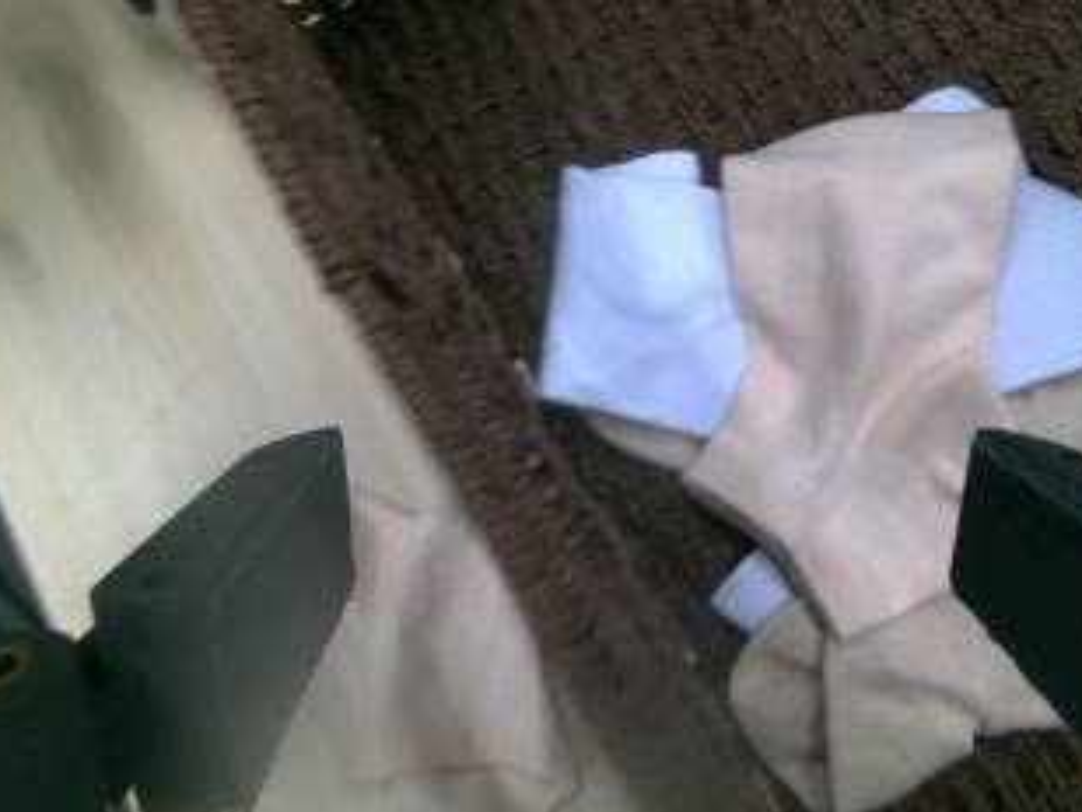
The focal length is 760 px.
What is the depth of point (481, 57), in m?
0.28
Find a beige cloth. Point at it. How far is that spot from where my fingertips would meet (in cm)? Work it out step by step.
Where the fingertips would meet: at (643, 463), depth ≈ 11.2 cm
Beige cloth: at (870, 201), depth ≈ 21.4 cm
Forward = object depth - fingertip depth = 21.4 - 11.2 = 10.2 cm
Right of the fingertips ≈ 7.2 cm
Down from the fingertips ≈ -6.8 cm
Total distance = sqrt(forward^2 + right^2 + down^2) = sqrt(10.2^2 + 7.2^2 + (-6.8)^2) = 14.2 cm
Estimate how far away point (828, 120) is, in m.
0.26
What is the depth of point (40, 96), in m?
0.30
